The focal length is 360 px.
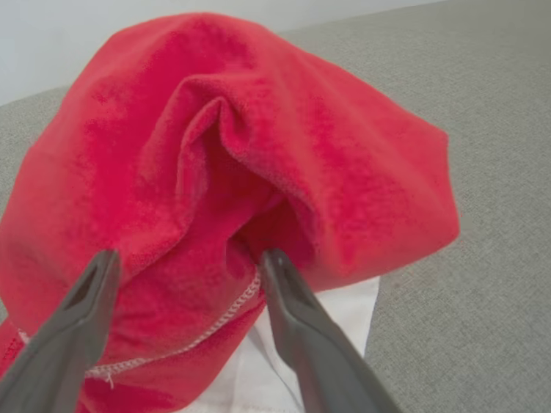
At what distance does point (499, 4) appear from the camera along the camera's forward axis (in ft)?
1.45

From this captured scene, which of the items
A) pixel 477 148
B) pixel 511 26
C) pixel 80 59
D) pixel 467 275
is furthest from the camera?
pixel 80 59

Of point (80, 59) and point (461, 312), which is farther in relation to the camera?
point (80, 59)

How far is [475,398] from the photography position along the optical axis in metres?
0.14

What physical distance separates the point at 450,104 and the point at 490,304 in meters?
0.15

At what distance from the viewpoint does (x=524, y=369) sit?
147mm

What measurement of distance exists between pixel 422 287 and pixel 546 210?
0.09 meters

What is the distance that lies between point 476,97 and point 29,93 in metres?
0.49

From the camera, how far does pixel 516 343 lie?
0.504 feet

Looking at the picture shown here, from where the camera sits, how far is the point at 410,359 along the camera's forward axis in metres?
0.15

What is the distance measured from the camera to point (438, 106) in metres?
0.27

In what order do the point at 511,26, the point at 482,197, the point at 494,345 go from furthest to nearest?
1. the point at 511,26
2. the point at 482,197
3. the point at 494,345

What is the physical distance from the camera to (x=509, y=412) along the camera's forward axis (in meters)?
0.14

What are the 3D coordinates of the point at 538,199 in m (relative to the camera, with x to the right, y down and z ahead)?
(0.137, -0.003, 0.214)

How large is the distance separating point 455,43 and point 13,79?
48.0 centimetres

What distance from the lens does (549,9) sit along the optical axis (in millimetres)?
455

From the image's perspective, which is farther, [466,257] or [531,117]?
[531,117]

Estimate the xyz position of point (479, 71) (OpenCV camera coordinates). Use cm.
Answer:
(15.1, -10.0, 30.9)

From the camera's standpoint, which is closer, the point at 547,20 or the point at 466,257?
the point at 466,257

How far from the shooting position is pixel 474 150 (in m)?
0.24

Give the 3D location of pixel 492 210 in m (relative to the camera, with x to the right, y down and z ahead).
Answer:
(0.108, 0.003, 0.202)

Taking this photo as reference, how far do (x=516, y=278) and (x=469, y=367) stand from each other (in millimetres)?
52
